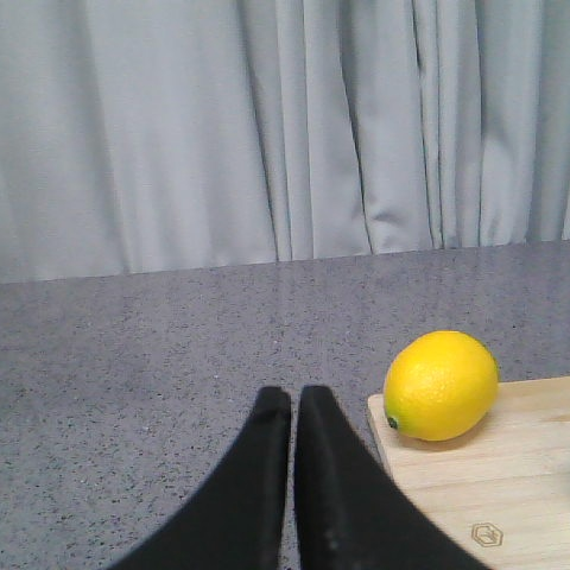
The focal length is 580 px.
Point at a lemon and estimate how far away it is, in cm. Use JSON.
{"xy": [441, 385], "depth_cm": 37.7}
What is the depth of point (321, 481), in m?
0.080
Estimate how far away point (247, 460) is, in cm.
8.4
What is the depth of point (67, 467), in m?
0.427
